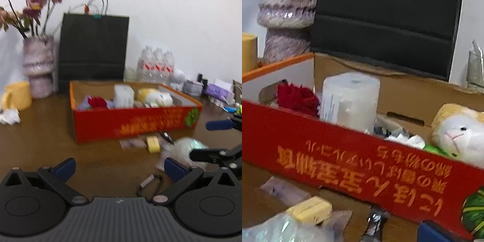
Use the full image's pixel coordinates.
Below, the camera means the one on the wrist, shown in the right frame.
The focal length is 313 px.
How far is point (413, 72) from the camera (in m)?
0.50
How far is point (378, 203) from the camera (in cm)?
26.6
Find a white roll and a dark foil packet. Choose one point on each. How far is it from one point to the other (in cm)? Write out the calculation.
White roll: at (351, 100), depth ≈ 30.5 cm
Dark foil packet: at (373, 226), depth ≈ 24.5 cm
Difference in the image plane ≈ 11.1 cm
Depth difference = 30.5 - 24.5 = 6.0 cm
Distance = √(difference in the image plane² + depth difference²) = √(11.1² + 6.0²) = 12.6 cm
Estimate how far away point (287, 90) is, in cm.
35.2
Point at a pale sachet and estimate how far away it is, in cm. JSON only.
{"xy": [280, 188], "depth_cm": 28.1}
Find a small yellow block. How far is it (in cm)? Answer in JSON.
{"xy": [310, 208], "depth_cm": 24.7}
